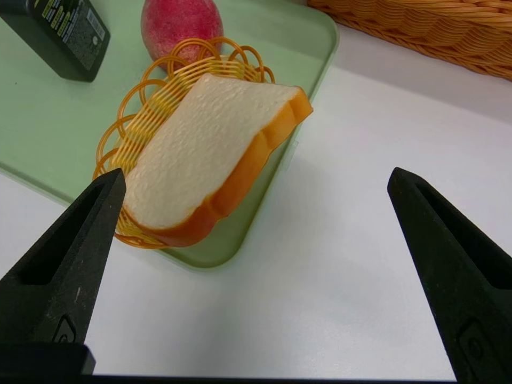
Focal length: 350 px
Which way the orange-tan basket at (x=498, y=36) moves to reach the bread slice, left or right in the image: left.
The displacement taking the small yellow wicker dish at (x=136, y=126) to the bread slice at (x=202, y=159), expressed in the camera's left/right, up/down and forward/back, is 57 mm to the right, 32 mm down and 49 mm back.
The answer for where the orange-tan basket at (x=498, y=36) is vertically in the image relative to the small yellow wicker dish at (x=136, y=126) is up.
